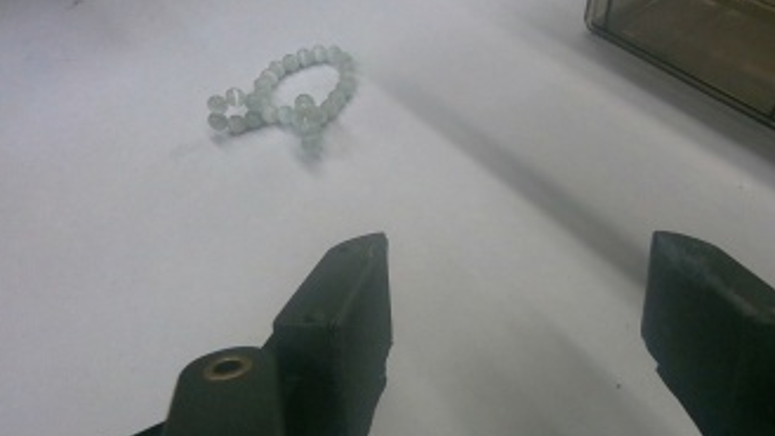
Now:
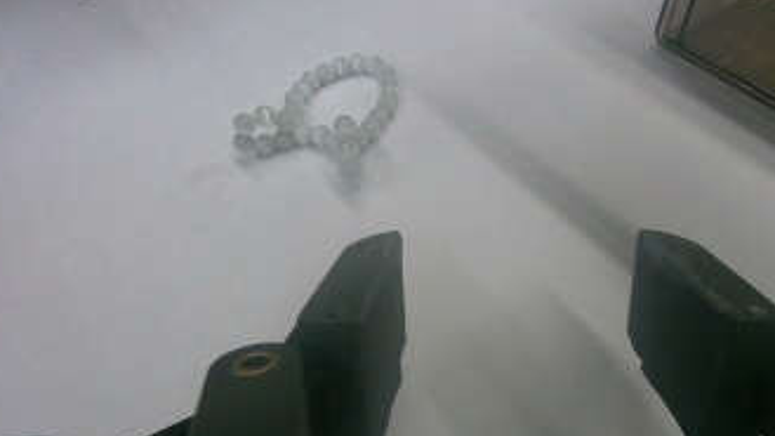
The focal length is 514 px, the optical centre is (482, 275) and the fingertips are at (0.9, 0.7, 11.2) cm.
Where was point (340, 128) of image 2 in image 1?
[300, 104]
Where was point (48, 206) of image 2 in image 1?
[44, 180]
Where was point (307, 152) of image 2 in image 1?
[274, 129]
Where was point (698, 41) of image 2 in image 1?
[620, 25]
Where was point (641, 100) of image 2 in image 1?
[571, 78]
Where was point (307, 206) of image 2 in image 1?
[274, 173]
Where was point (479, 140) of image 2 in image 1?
[427, 116]
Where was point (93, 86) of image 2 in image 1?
[82, 78]
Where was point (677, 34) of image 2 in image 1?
[602, 20]
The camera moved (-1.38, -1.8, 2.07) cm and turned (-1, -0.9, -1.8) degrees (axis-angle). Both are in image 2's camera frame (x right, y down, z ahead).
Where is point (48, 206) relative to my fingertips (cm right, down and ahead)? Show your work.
Same point in image 1: (44, 180)
Lens distortion: small
With the camera's turn undone = (44, 180) rotated by (1, 0.9, 1.8) degrees = (60, 159)
Parallax in y = 159 - 206 = -47 px
Pixels from centre = 159 - 275 = -116 px
Depth = (focal length * move down - pixels from centre * move ahead) / parallax = (514 * (-1.8) - (-116) * 2.07) / (-47) = (-925.2 - (-240.12)) / (-47) = -685.08 / (-47) = 14.6 cm
Right of the camera ~ -12.5 cm
Down from the camera ~ -2.0 cm
From the fingertips = (right, down, depth) - fingertips = (-12.5, -2.0, 14.6) - (0.9, 0.7, 11.2) = (-13.4, -2.7, 3.4) cm
Would the fingertips close on that exact spot? no
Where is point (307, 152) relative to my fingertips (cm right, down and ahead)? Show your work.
Same point in image 1: (274, 129)
Lens distortion: small
With the camera's turn undone = (274, 129) rotated by (1, 0.9, 1.8) degrees = (287, 114)
Parallax in y = 114 - 152 = -38 px
Pixels from centre = 114 - 275 = -161 px
Depth = (focal length * move down - pixels from centre * move ahead) / parallax = (514 * (-1.8) - (-161) * 2.07) / (-38) = (-925.2 - (-333.27)) / (-38) = -591.93 / (-38) = 15.6 cm
Right of the camera = (x - centre x) * depth / focal length = (307 - 482) * 15.6 / 514 = -5.3 cm
Down from the camera = (y - centre y) * depth / focal length = (152 - 275) * 15.6 / 514 = -3.7 cm
From the fingertips = (right, down, depth) - fingertips = (-5.3, -3.7, 15.6) - (0.9, 0.7, 11.2) = (-6.2, -4.4, 4.4) cm
Would the fingertips close on that exact spot? no
